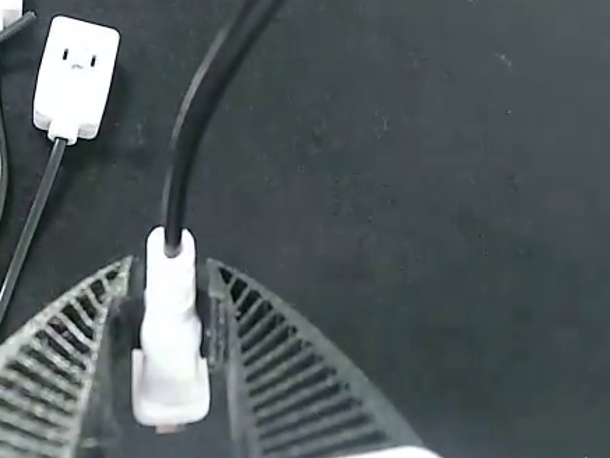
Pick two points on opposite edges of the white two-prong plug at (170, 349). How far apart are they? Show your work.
Real size ≈ 3.7 cm
Edge pixels: (170, 257), (170, 429)
Size in pixels = 429 - 257 = 172 px
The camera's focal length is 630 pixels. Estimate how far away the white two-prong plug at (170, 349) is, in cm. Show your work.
Depth = focal length * real size / size in pixels = 630 * 3.7 / 172 = 13.6 cm
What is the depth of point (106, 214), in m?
0.266
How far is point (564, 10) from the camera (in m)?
0.370
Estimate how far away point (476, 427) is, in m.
0.264
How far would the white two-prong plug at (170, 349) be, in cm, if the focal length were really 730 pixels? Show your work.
Depth = focal length * real size / size in pixels = 730 * 3.7 / 172 = 15.7 cm
